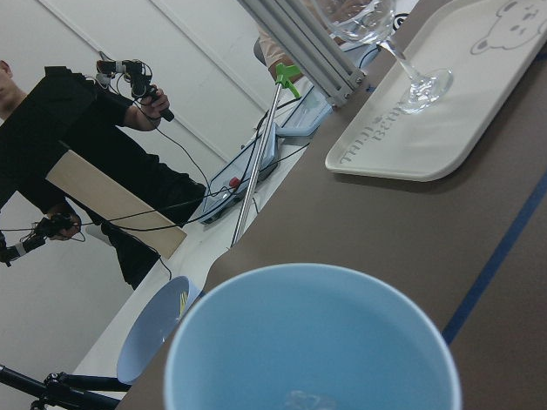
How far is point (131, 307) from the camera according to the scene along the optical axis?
1.148 m

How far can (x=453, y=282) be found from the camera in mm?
301

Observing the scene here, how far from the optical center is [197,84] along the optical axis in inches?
95.59

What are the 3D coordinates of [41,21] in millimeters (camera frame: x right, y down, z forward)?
(-1202, -952, 2088)

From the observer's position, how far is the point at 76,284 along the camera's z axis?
224.2 centimetres

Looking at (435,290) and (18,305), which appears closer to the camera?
(435,290)

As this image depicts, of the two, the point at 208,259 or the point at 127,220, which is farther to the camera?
the point at 127,220

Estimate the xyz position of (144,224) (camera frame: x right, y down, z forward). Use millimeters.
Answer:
(-361, 54, 1131)

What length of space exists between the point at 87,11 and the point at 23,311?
5.362 ft

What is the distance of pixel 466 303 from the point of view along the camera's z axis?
28.3cm

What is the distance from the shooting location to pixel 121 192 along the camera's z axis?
3.646ft

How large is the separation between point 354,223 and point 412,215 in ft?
0.239

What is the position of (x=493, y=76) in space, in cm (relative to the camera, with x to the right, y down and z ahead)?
(22.4, -13.1, 41.3)

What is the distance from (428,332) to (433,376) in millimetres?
15

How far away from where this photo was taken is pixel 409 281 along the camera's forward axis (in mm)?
332

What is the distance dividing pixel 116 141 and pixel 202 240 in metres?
0.675

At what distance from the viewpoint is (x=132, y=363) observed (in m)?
0.697

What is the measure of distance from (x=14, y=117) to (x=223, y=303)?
1035 millimetres

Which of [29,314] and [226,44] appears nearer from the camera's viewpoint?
[29,314]

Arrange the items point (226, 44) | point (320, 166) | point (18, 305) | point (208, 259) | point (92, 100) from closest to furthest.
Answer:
1. point (320, 166)
2. point (208, 259)
3. point (92, 100)
4. point (18, 305)
5. point (226, 44)

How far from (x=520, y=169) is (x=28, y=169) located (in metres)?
1.054

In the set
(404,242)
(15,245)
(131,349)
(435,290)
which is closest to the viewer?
(435,290)

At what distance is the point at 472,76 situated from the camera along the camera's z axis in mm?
442
